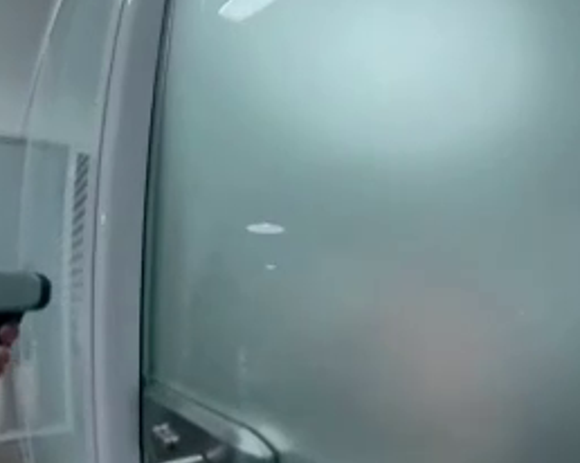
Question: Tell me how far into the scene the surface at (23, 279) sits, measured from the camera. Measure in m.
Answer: Roughly 0.169 m

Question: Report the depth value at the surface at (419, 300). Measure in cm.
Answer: Roughly 14.1 cm

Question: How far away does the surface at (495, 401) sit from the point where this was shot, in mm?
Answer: Roughly 110 mm

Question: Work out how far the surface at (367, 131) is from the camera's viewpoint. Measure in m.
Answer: Roughly 0.175 m

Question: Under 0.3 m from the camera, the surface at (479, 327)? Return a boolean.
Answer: True

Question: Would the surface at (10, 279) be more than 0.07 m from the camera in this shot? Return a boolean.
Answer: True

